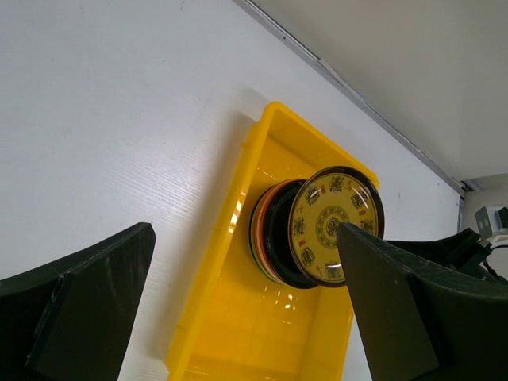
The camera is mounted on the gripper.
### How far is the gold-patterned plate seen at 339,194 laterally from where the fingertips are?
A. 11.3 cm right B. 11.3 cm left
A

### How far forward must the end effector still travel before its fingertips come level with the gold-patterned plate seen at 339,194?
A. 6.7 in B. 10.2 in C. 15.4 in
A

